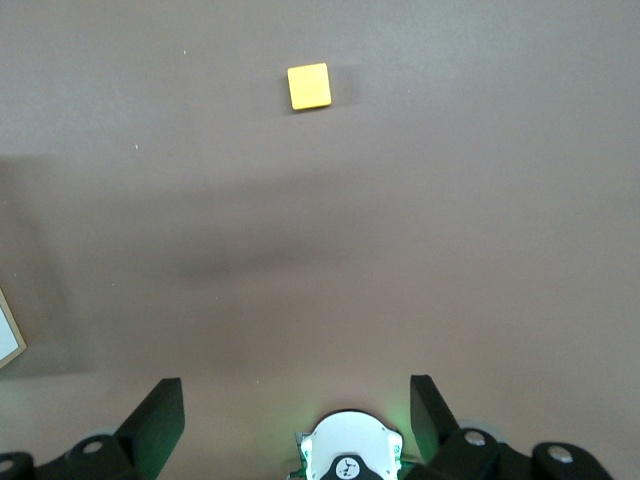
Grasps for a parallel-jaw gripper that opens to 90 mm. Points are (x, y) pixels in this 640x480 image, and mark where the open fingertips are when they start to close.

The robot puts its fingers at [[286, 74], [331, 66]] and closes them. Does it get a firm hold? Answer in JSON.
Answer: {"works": true}

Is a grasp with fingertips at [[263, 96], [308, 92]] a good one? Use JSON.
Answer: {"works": false, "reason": "finger_hits_object"}

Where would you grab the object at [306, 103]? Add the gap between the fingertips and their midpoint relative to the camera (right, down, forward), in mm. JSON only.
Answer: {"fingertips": [[285, 91], [337, 83]], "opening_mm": 70, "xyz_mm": [-15, -206, 517]}

